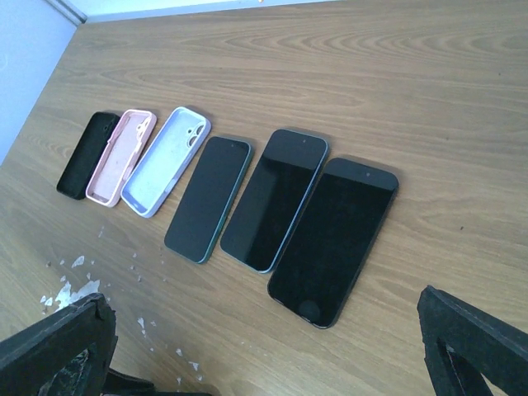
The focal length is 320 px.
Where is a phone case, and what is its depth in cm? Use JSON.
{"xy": [182, 135], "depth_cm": 43.3}
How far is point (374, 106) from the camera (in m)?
0.319
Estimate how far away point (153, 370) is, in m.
0.340
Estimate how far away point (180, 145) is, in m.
0.429
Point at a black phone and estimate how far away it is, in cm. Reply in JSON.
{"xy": [213, 186], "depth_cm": 37.2}
